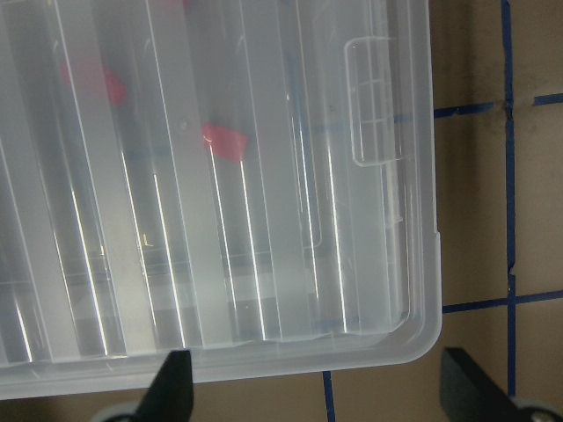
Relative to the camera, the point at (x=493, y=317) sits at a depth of 50.9 centimetres.
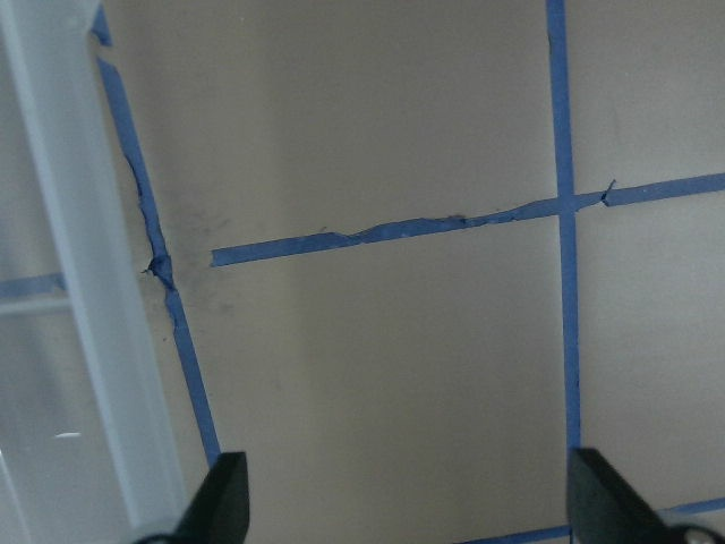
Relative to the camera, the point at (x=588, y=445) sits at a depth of 36.6 centimetres.
